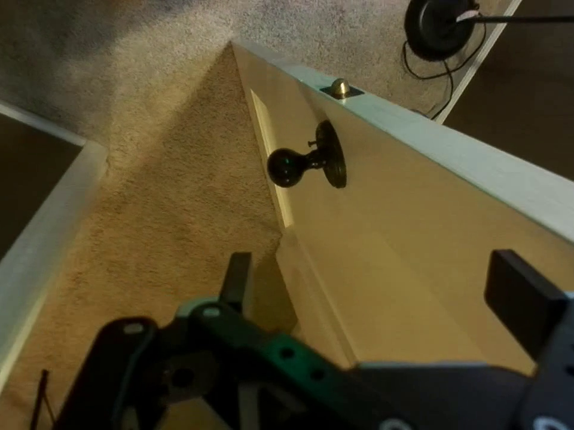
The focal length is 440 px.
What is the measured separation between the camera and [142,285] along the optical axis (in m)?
1.528

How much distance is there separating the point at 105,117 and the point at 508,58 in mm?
1178

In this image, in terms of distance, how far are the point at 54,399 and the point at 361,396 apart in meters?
1.937

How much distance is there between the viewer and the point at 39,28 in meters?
1.126

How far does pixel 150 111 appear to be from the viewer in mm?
1278

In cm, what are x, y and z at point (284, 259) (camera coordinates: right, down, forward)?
(-0.7, 15.0, 147.2)

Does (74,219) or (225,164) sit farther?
(225,164)

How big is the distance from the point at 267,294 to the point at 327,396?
159.3cm

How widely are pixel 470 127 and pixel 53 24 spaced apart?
3.875 feet

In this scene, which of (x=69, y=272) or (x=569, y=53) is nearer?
(x=569, y=53)

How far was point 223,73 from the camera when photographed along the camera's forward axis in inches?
50.15

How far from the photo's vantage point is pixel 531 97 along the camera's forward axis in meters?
1.140

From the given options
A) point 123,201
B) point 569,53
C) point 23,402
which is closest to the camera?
point 569,53

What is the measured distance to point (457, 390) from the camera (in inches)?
3.49

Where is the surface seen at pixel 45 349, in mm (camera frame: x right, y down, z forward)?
(-858, 479, 1558)

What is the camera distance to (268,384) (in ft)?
0.284

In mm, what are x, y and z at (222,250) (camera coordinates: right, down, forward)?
(-223, 124, 1523)

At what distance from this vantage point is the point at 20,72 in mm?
1159

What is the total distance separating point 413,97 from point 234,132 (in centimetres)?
59.1

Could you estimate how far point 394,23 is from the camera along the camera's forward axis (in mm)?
1310

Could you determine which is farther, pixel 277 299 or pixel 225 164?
pixel 277 299

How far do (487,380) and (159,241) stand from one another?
1.451 m

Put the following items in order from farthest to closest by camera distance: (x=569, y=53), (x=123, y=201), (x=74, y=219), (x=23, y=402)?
(x=23, y=402)
(x=123, y=201)
(x=569, y=53)
(x=74, y=219)
